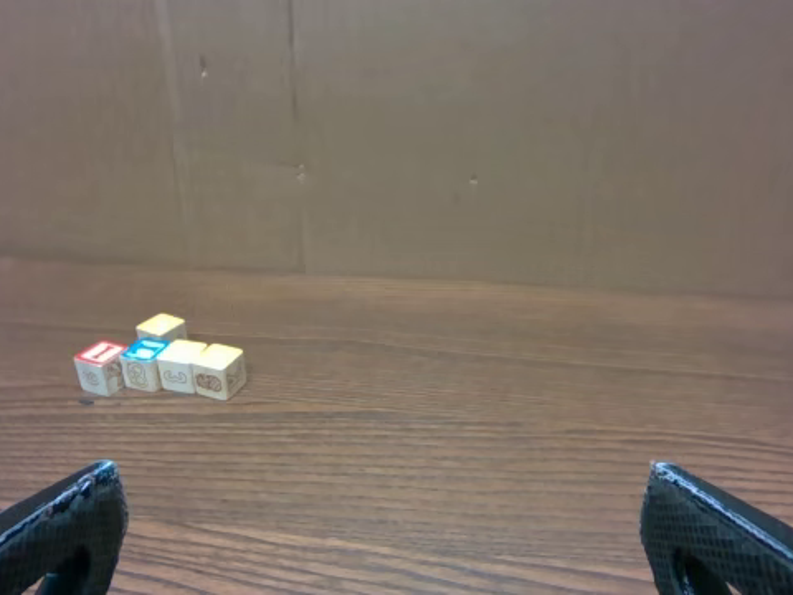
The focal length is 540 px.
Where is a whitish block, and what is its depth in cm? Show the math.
Pixel: (99, 374)
Edge pixels: (98, 393), (100, 342)
Size in pixels = sqrt((100 - 98)^2 + (393 - 342)^2) = 51 px
Actual size: about 4.1 cm
Depth = focal length * actual size / size in pixels = 540 * 4.1 / 51 = 43.4 cm
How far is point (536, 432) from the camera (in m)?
0.390
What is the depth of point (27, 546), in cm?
6.9
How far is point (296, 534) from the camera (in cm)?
30.8
